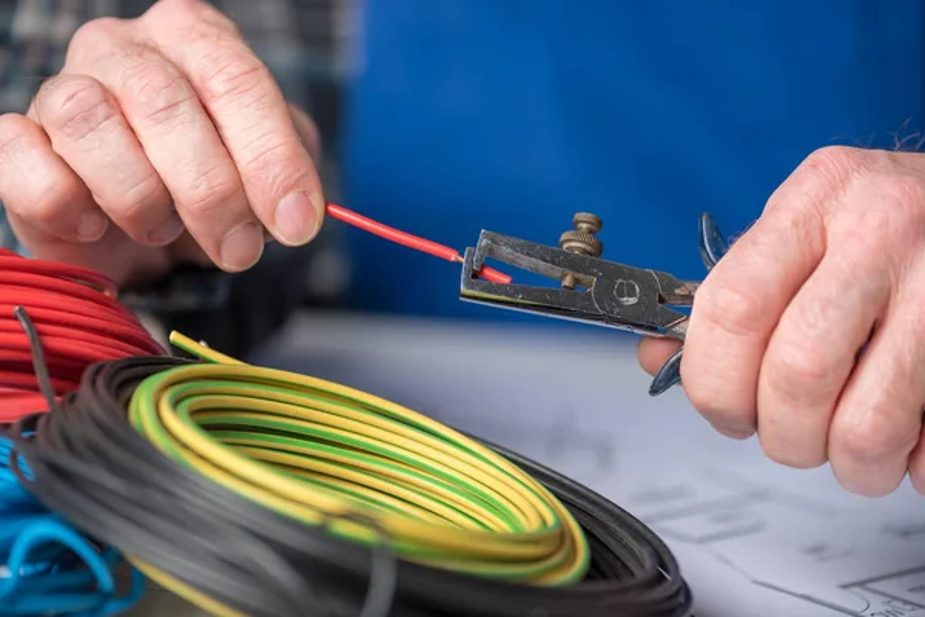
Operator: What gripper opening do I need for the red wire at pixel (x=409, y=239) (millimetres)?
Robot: 3 millimetres.
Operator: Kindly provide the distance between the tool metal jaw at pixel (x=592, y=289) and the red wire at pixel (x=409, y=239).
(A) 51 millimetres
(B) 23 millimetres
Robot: A
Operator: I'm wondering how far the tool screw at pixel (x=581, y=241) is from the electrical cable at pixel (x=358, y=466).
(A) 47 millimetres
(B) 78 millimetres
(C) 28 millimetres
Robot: B
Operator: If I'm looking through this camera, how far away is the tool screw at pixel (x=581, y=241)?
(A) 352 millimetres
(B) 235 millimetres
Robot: A
